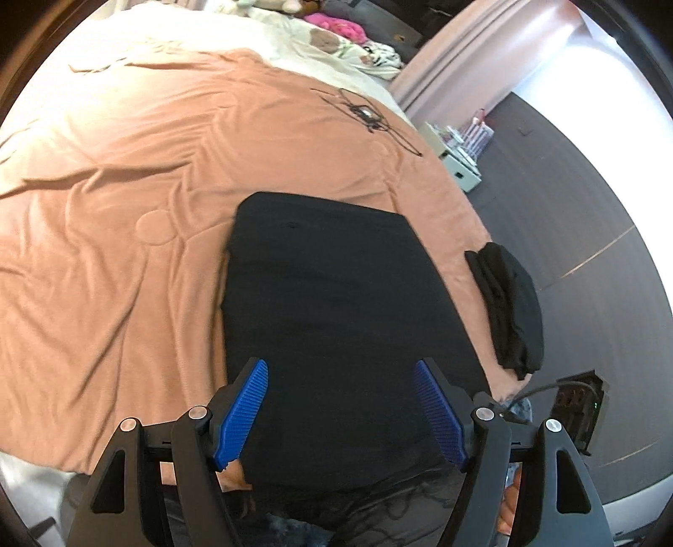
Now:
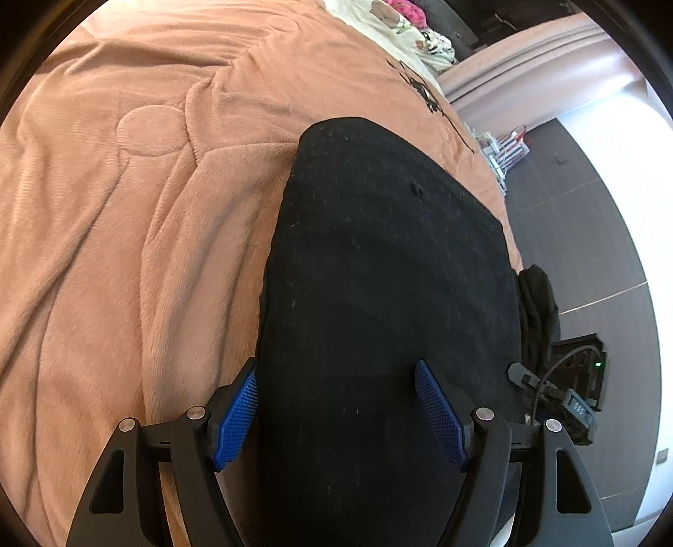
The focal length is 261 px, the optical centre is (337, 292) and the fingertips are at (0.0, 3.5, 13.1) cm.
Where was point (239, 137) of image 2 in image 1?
[204, 223]
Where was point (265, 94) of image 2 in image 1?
[216, 182]
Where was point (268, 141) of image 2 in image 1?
[222, 220]
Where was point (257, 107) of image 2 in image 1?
[212, 195]
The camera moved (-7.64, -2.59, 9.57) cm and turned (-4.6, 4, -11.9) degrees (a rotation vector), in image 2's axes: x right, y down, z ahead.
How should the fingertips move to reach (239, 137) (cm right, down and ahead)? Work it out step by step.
In image 1: (204, 223)
Lens distortion: too large to triangulate
Estimated depth ≈ 13.7 cm
Right of the camera ≈ -6.3 cm
Down from the camera ≈ -9.9 cm
Offset = (right, down, depth) - fingertips = (-6.3, -9.9, 13.7) - (0.0, 3.5, 13.1) = (-6.3, -13.4, 0.6) cm
Between the fingers? no
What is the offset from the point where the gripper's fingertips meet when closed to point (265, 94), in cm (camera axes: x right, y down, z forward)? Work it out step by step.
In image 1: (216, 182)
Lens distortion: too large to triangulate
Estimated depth ≈ 17.1 cm
Right of the camera ≈ -6.3 cm
Down from the camera ≈ -17.1 cm
Offset = (right, down, depth) - fingertips = (-6.3, -17.1, 17.1) - (0.0, 3.5, 13.1) = (-6.3, -20.6, 4.0) cm
Between the fingers? no
